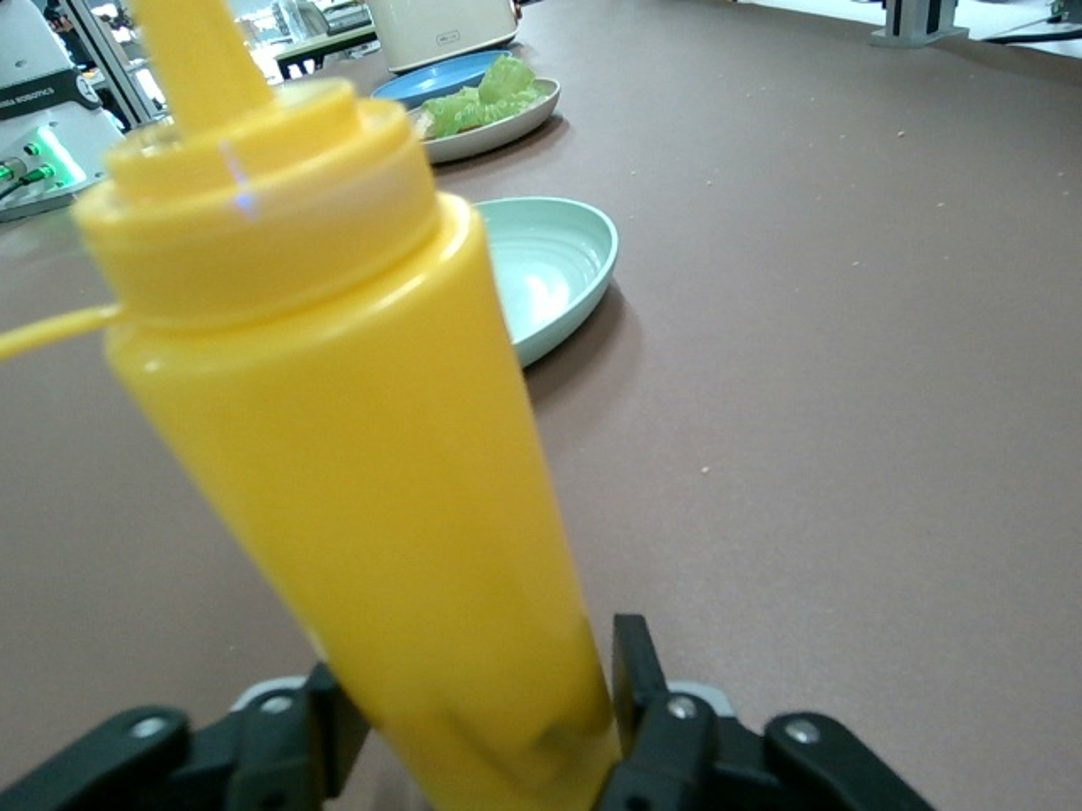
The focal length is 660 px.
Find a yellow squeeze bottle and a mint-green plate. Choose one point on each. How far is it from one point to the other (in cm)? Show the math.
Yellow squeeze bottle: at (306, 333), depth ≈ 6.3 cm
Mint-green plate: at (553, 244), depth ≈ 37.6 cm
Gap across the image ≈ 9.2 cm
Depth gap = 37.6 - 6.3 = 31.3 cm
Distance = sqrt(gap across the image^2 + depth gap^2) = sqrt(9.2^2 + 31.3^2) = 32.6 cm
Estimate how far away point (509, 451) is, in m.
0.085
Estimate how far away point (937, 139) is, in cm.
39.5
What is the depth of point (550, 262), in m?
0.366
